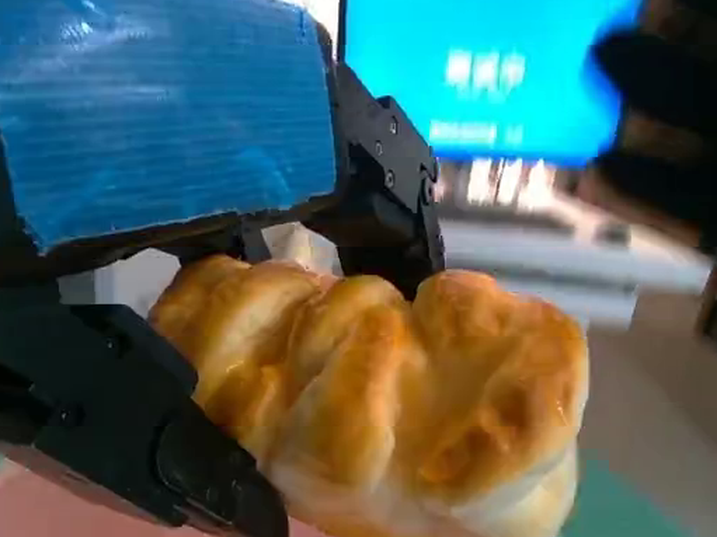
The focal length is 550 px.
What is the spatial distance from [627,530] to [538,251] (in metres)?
0.70

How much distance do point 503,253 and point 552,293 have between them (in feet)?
0.40

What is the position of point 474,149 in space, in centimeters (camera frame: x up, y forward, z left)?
(23.9, 112.9, -23.3)

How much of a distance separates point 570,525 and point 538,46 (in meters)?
0.96

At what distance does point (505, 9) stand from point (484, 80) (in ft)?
0.43

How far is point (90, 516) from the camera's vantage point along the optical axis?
0.19 meters

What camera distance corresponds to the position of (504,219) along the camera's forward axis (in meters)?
1.12

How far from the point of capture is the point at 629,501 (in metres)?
0.37

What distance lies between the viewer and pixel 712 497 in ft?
5.14

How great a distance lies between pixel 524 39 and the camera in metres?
1.07

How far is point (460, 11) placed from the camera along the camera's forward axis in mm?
1070

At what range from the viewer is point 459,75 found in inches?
43.17

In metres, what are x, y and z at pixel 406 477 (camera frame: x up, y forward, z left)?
(-0.038, 0.099, -0.009)

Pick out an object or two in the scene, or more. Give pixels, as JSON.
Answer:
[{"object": "roll", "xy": [396, 411]}]

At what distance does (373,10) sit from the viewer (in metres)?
1.08
